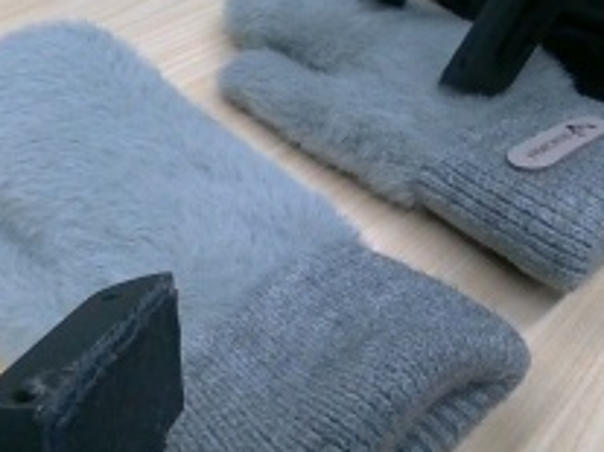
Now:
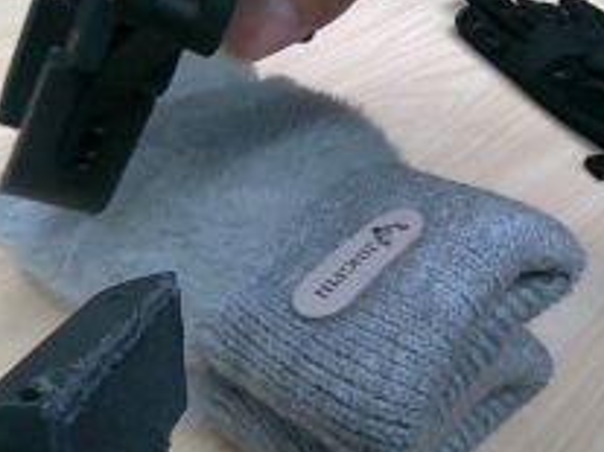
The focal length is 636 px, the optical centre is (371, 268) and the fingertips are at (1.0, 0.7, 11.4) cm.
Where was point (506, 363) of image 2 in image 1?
[470, 353]
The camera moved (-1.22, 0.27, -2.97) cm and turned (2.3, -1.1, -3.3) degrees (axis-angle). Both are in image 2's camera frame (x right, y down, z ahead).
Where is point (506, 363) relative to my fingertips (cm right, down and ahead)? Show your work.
Match in image 1: (470, 353)
Lens distortion: small
Without the rotation = (470, 353) rotated by (-2.3, 1.1, 3.3) degrees = (477, 385)
Shift in x = 477 - 506 = -29 px
Pixels from centre = 477 - 371 = 106 px
Depth = (focal length × move right - pixels from centre × move ahead) / shift = (636 × (-1.22) - 106 × (-2.97)) / (-29) = (-775.92 - (-314.82)) / (-29) = -461.1 / (-29) = 15.9 cm
Right of the camera = (x - centre x) × depth / focal length = (506 - 371) × 15.9 / 636 = 3.4 cm
Down from the camera = (y - centre y) × depth / focal length = (363 - 268) × 15.9 / 636 = 2.4 cm
From the fingertips = (right, down, depth) - fingertips = (3.4, 2.4, 15.9) - (1.0, 0.7, 11.4) = (2.4, 1.7, 4.5) cm
Between the fingers? no
